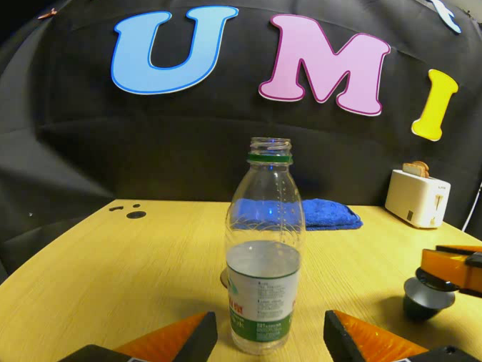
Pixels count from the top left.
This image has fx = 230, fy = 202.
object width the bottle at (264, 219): 5.4 cm.
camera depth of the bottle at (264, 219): 14.8 cm.
